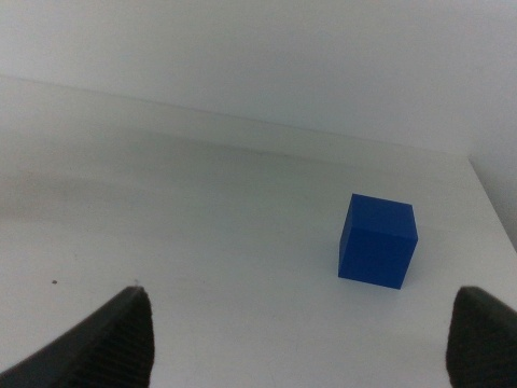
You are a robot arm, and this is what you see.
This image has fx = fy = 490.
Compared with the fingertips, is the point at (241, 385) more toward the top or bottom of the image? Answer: The point at (241, 385) is nearer the bottom of the image than the fingertips.
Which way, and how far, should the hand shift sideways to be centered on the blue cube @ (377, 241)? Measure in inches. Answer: It's 2.7 in to the right.
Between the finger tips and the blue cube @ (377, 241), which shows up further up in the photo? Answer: In the photo, the blue cube @ (377, 241) appears further up.
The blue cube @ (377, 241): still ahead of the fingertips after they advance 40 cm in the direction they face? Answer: Nope.
